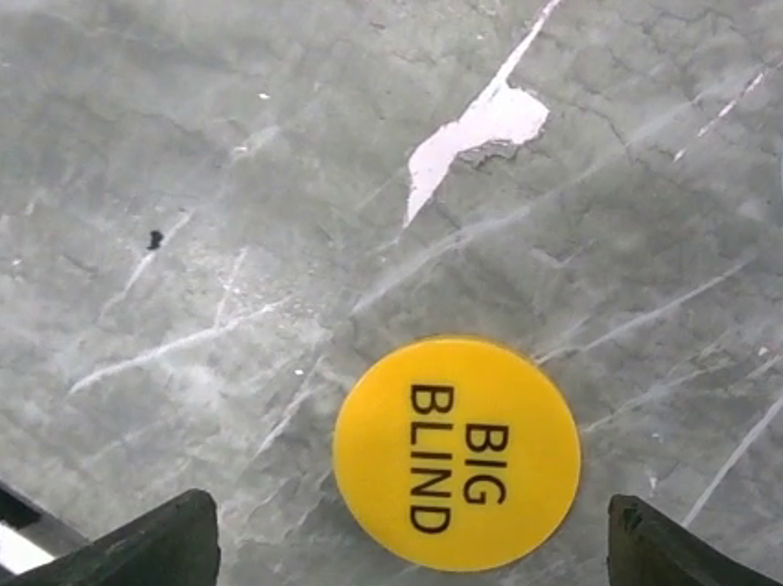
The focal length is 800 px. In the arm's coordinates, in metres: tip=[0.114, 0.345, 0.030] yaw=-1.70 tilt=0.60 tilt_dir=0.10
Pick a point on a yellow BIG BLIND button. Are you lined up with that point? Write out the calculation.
Yellow BIG BLIND button: pixel (455, 454)
Where the gripper would land if lowered straight down: (423, 480)
Gap right in the image ≈ 0.006 m
Gap up in the image ≈ 0.007 m
Image right, in the arm's axes = (cos(yaw), sin(yaw)) = (cos(-1.70), sin(-1.70)) = (-0.129, -0.992)
Image up, in the arm's axes = (-sin(yaw), cos(yaw)) = (0.992, -0.129)
Move = gap right × image right + gap up × image up = 0.006 × (-0.129, -0.992) + 0.007 × (0.992, -0.129) = (0.006, -0.007) m
New position = tip + move = (0.114, 0.345) + (0.006, -0.007) = (0.120, 0.338) m
Length of the move = √(0.006² + (-0.007)²) = 0.009 m
Lined up (within 0.02 m)? 0.009 < 0.02, so yes
